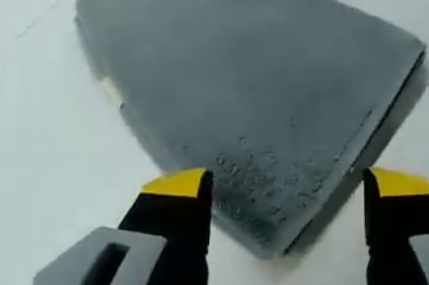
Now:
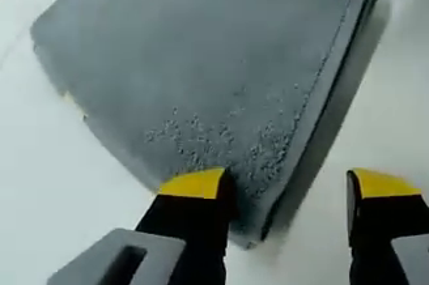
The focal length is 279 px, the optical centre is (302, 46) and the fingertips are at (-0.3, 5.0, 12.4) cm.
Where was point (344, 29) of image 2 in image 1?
[390, 89]
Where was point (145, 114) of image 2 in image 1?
[186, 118]
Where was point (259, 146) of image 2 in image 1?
[300, 174]
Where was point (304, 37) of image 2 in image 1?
[352, 86]
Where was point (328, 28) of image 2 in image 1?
[376, 85]
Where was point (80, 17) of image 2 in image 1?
[130, 5]
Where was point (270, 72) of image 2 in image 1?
[318, 113]
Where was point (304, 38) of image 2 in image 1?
[352, 88]
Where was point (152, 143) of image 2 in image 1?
[189, 148]
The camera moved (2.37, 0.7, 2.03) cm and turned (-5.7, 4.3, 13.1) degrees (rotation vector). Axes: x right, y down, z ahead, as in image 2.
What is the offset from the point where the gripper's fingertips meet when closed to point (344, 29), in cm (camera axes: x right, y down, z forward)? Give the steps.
Match in image 1: (390, 89)
Lens distortion: too large to triangulate
Estimated depth ≈ 15.7 cm
Right of the camera = (x − centre x) × depth / focal length = (344 − 302) × 15.7 / 279 = 2.4 cm
Down from the camera = (y − centre y) × depth / focal length = (29 − 46) × 15.7 / 279 = -1.0 cm
Offset = (right, down, depth) − fingertips = (2.4, -1.0, 15.7) − (-0.3, 5.0, 12.4) = (2.7, -6.0, 3.3) cm
Would closing now pinch that exact spot? no
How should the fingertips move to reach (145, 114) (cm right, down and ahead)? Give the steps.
Match in image 1: (186, 118)
Lens distortion: too large to triangulate
Estimated depth ≈ 14.5 cm
Right of the camera ≈ -9.4 cm
Down from the camera ≈ 4.1 cm
Offset = (right, down, depth) − fingertips = (-9.4, 4.1, 14.5) − (-0.3, 5.0, 12.4) = (-9.1, -0.9, 2.1) cm
Would closing now pinch that exact spot? no
